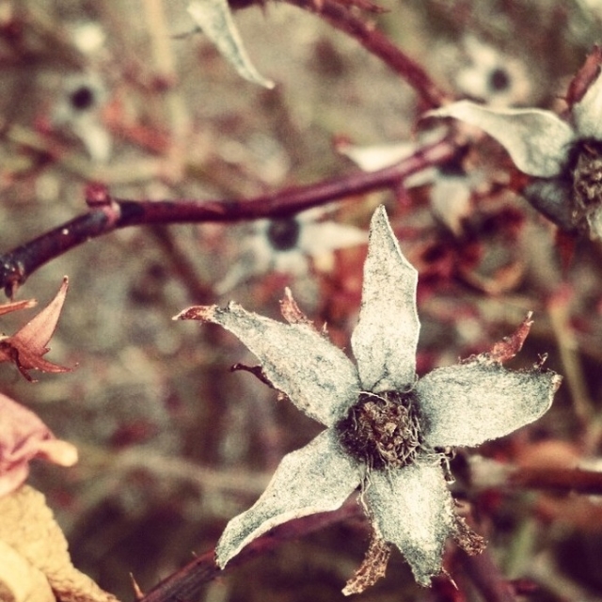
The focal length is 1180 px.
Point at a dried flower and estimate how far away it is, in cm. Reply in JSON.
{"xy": [380, 416], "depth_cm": 11.9}
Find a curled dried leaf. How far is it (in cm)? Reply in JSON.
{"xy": [370, 567], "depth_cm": 11.2}
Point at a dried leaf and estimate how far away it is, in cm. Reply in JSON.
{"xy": [512, 341], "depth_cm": 11.6}
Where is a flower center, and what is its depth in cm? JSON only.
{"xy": [382, 429], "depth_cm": 11.8}
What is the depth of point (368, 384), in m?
0.12
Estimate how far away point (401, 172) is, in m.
0.15
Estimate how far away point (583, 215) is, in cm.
13.0
